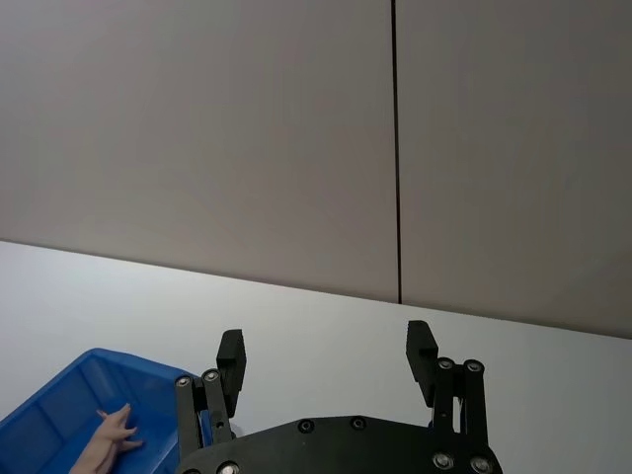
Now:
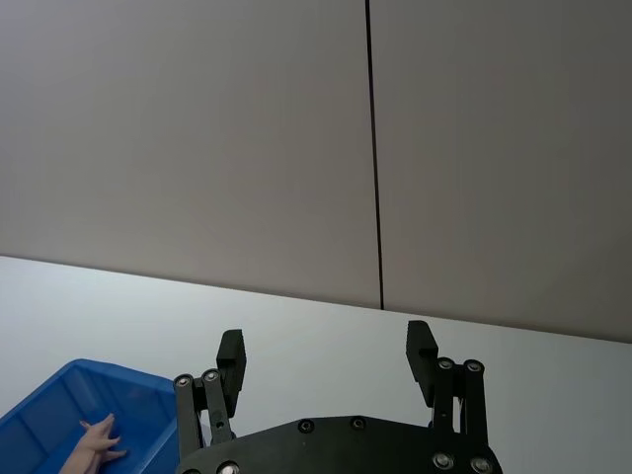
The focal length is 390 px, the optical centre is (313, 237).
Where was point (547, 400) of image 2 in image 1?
[567, 398]
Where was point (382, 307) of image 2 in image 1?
[400, 301]
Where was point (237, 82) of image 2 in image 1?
[255, 69]
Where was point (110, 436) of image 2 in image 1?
[126, 426]
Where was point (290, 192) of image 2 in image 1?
[307, 183]
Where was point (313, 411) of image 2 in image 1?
[329, 404]
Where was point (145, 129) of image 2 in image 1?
[159, 117]
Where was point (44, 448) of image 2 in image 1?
[62, 436]
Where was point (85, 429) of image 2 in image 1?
[102, 418]
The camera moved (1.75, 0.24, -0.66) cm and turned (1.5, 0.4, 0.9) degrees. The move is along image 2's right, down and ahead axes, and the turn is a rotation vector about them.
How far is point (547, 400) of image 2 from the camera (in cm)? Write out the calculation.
Same point in image 1: (567, 398)
Lens distortion: small
Without the rotation = (567, 398) rotated by (-1.5, -0.4, -0.9) degrees = (569, 405)
Disparity in x = 569 - 547 = 22 px
Pixels from centre = 569 - 313 = 256 px
Depth = (focal length × move right - pixels from centre × move ahead) / disparity = (390 × 1.75 - 256 × (-0.66)) / 22 = (682.5 - (-168.96)) / 22 = 851.46 / 22 = 38.7 cm
